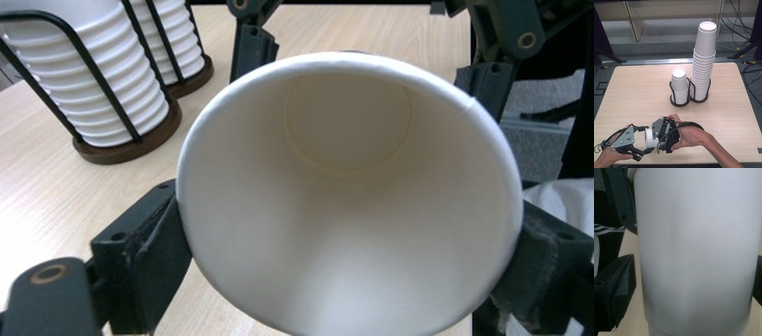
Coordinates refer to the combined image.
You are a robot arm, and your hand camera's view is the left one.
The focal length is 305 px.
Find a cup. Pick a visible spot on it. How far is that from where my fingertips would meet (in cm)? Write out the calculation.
Where the fingertips would meet: at (322, 188), depth ≈ 11.4 cm
Cup: at (350, 195), depth ≈ 11.4 cm
Forward = object depth - fingertip depth = 11.4 - 11.4 = 0.0 cm
Right of the fingertips ≈ 1.1 cm
Down from the fingertips ≈ 0.3 cm
Total distance = sqrt(forward^2 + right^2 + down^2) = sqrt(0.0^2 + 1.1^2 + 0.3^2) = 1.1 cm
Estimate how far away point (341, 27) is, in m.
0.438
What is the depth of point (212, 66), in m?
0.374
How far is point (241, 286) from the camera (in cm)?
8.4
